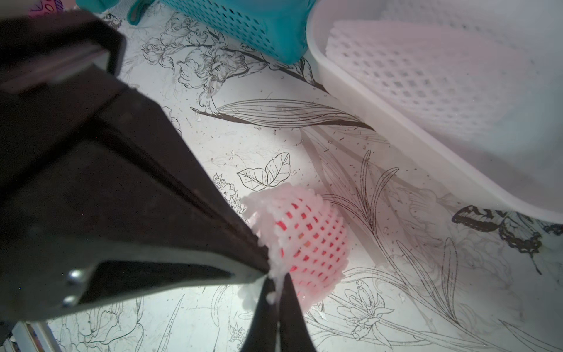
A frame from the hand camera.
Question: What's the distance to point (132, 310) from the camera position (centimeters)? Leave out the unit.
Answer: 24

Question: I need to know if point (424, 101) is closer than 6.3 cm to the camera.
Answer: No.

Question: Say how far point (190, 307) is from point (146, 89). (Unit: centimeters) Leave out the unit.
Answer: 29

